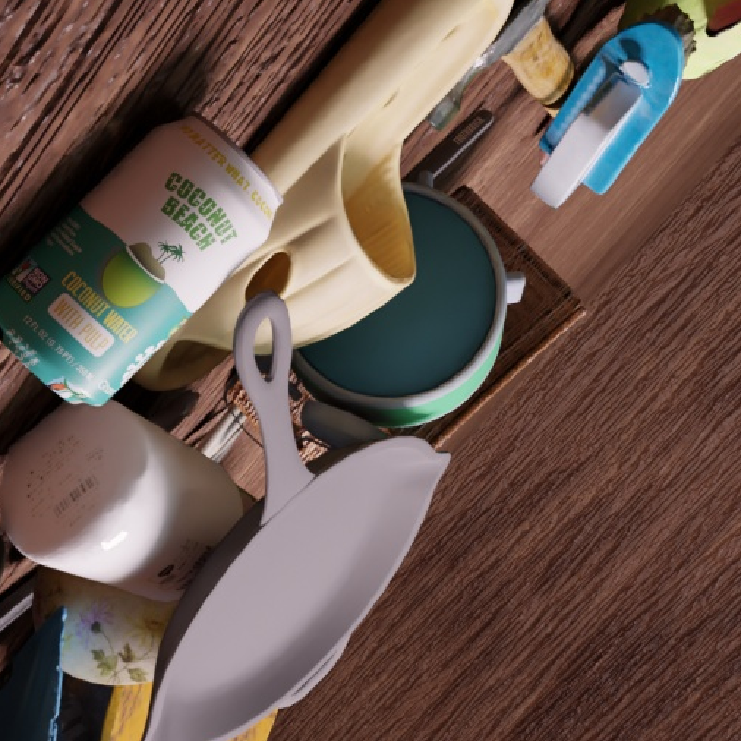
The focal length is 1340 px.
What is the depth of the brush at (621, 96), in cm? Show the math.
Edges: (681, 11), (542, 202)
Physical size parallel to the image plane ≈ 14.6 cm
Size in pixels = √((681 - 542)² + (202 - 11)²) = 236 px
Distance = focal length × physical size / size in pixels = 1340 × 14.6 / 236 = 82.9 cm
